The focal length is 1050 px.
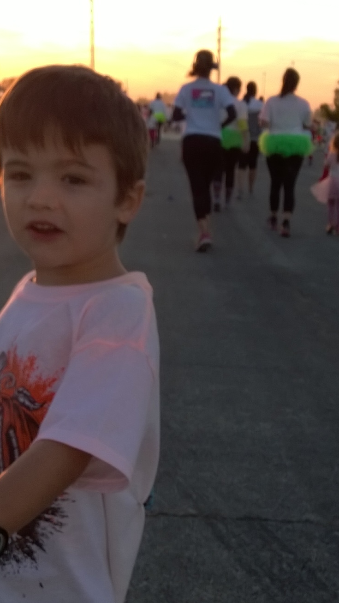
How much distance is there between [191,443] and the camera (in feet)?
15.8

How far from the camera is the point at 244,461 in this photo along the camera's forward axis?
4.62 m

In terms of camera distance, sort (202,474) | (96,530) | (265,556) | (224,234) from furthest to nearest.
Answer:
(224,234) > (202,474) > (265,556) > (96,530)

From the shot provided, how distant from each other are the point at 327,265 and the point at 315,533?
6898 millimetres

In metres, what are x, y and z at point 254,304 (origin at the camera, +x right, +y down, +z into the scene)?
(0.67, 0.03, 8.24)

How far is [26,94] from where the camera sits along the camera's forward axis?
1.79 m

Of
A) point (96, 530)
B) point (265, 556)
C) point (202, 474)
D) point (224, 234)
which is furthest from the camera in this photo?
point (224, 234)

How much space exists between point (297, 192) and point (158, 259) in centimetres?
1136

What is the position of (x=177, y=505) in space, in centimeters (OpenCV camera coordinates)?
(3, 80, 410)

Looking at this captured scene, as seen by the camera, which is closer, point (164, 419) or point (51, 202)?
point (51, 202)

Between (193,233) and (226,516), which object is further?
(193,233)

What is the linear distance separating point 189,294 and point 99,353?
682 centimetres

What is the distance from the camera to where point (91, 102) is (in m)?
1.78

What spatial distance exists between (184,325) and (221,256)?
11.8 feet

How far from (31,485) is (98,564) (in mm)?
268

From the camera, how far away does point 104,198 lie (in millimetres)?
1800

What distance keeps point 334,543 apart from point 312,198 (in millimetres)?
15892

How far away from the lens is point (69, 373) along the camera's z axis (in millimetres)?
1686

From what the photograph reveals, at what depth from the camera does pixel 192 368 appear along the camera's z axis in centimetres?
619

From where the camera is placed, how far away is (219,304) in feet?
26.7

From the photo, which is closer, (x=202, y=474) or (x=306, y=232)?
(x=202, y=474)

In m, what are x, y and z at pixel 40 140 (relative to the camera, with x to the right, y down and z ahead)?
(-0.22, -0.27, 1.77)

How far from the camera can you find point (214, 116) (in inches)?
441
